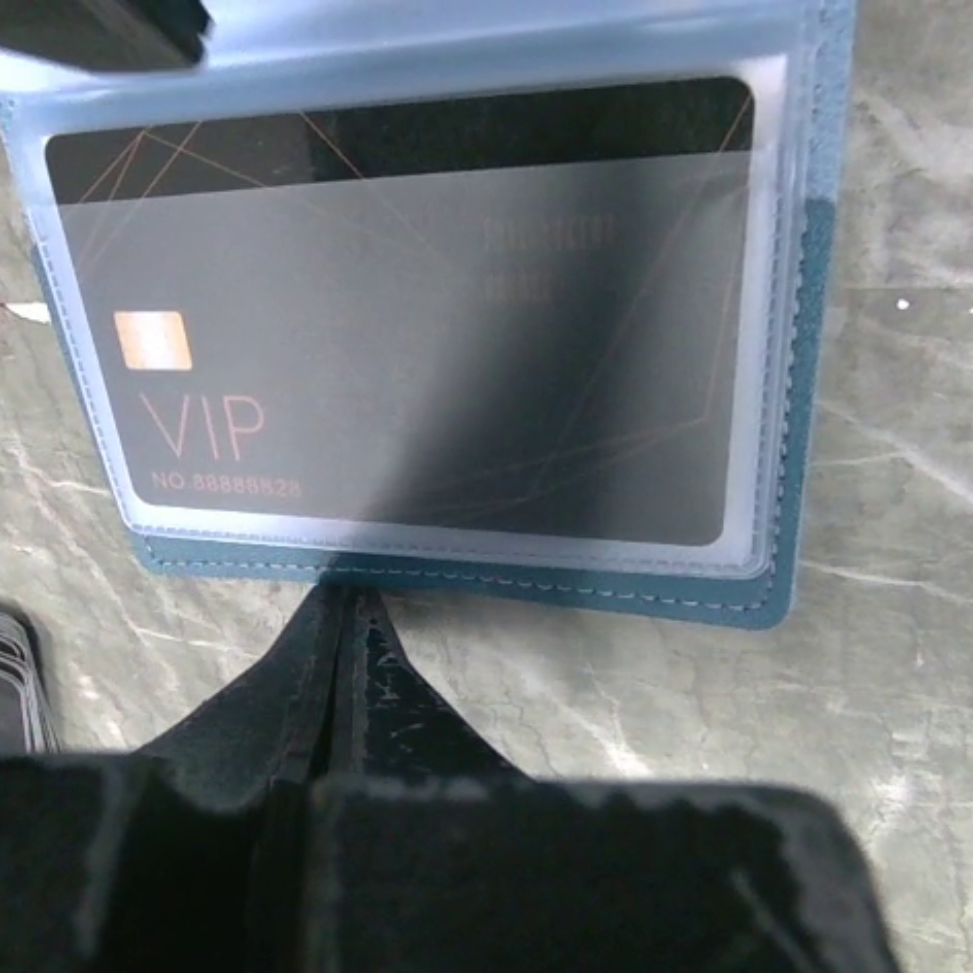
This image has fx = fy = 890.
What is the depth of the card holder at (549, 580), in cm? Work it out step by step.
Physical span ≈ 10.1 cm
Edges: (50, 314), (823, 314)
Apparent span = 823 - 50 = 773 px
Distance from the camera = focal length × physical span / apparent span = 890 × 10.1 / 773 = 11.6 cm
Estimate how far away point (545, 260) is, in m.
0.102
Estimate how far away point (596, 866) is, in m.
0.031
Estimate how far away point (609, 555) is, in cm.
12.0
